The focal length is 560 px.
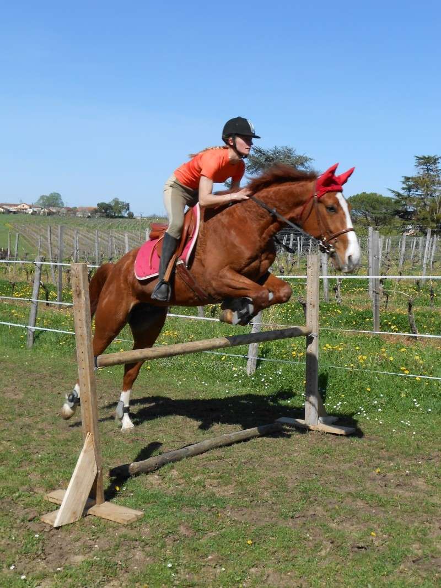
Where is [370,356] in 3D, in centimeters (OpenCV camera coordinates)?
(216, 90, 805)

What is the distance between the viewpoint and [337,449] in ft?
17.9

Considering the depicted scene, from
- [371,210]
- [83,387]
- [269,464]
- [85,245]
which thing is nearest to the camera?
[83,387]

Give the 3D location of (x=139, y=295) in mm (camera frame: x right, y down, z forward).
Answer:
(-816, 11, 5629)

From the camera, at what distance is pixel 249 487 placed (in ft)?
14.6

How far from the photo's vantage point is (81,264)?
3.92m

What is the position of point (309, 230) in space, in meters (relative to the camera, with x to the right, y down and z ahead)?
(0.74, -0.53, 4.62)

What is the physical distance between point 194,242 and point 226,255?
380 millimetres

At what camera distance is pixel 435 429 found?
19.6ft

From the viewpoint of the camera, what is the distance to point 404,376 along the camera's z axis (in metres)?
7.35

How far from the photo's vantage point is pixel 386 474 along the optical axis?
15.7 feet

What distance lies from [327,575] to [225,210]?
3072 mm

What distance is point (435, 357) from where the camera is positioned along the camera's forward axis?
26.0ft

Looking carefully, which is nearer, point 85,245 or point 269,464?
point 269,464

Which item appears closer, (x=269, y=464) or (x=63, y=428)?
(x=269, y=464)

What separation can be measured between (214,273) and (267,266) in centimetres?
50

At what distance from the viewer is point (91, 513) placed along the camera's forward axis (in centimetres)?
395

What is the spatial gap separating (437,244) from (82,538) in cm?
2674

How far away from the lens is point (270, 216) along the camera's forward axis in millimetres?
4816

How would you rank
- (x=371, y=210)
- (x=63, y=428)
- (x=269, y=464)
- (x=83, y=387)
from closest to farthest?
(x=83, y=387)
(x=269, y=464)
(x=63, y=428)
(x=371, y=210)

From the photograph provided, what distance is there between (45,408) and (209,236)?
3.38 m

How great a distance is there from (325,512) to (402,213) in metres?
54.4

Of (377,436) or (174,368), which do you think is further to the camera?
(174,368)
